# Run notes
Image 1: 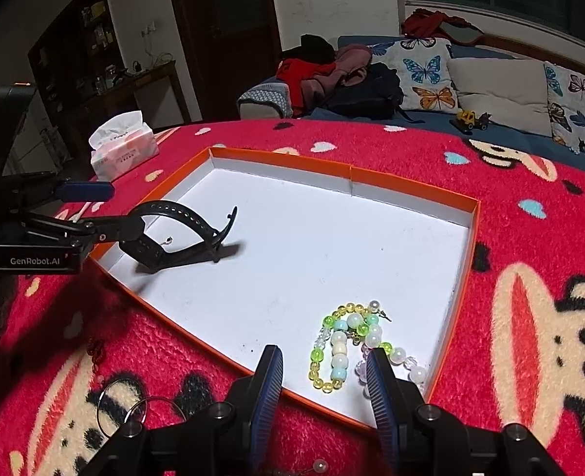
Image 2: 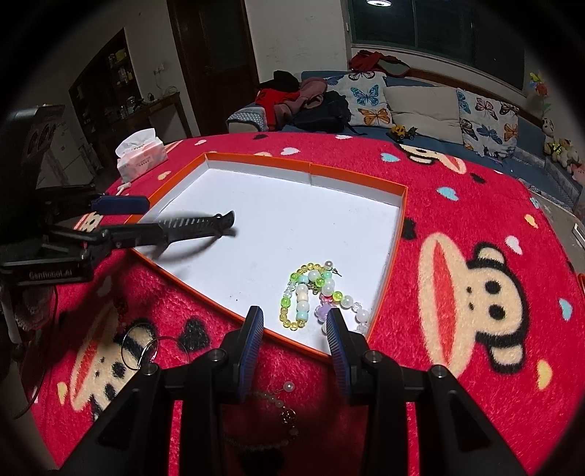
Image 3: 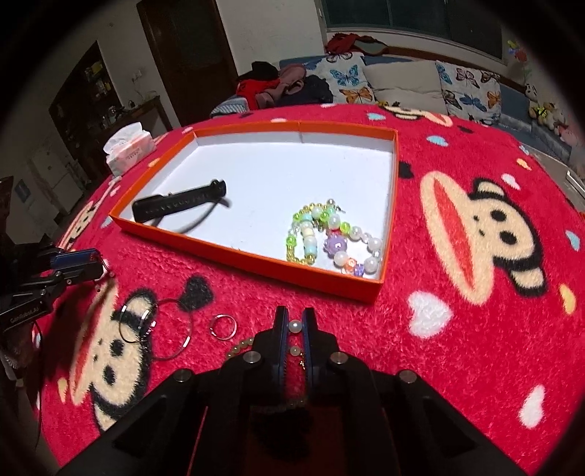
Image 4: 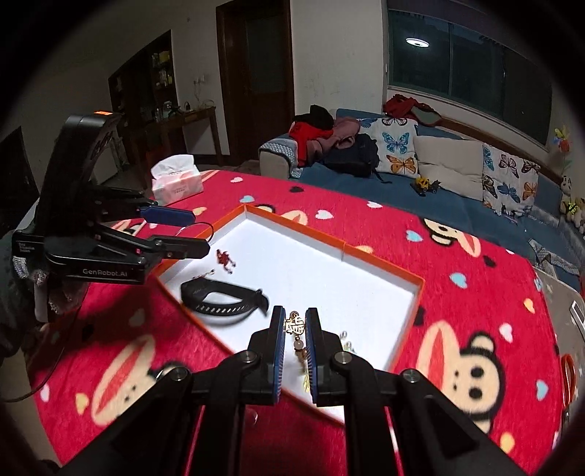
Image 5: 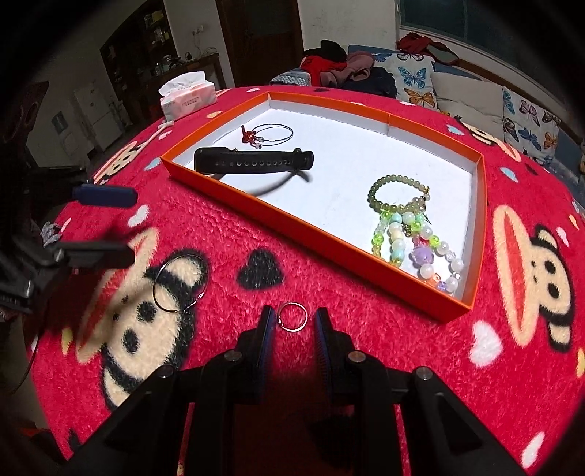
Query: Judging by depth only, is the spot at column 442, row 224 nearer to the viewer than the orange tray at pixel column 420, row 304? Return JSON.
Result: {"estimate": false}
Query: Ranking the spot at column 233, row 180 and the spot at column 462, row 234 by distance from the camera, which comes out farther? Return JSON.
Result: {"estimate": "spot at column 233, row 180"}
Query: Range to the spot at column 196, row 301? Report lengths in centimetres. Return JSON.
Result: {"estimate_cm": 13.6}
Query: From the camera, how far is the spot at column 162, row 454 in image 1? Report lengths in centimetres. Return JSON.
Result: {"estimate_cm": 5.7}
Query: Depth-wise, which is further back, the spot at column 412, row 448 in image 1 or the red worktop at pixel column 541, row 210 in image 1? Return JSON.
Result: {"estimate": "red worktop at pixel column 541, row 210 in image 1"}
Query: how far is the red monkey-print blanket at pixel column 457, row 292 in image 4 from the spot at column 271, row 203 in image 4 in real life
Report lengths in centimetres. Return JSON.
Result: {"estimate_cm": 36.0}
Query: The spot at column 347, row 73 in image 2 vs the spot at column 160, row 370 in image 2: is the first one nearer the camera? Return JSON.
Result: {"estimate": false}
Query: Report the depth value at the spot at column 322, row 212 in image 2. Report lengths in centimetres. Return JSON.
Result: {"estimate_cm": 23.8}
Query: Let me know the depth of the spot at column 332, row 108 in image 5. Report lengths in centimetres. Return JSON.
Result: {"estimate_cm": 24.1}
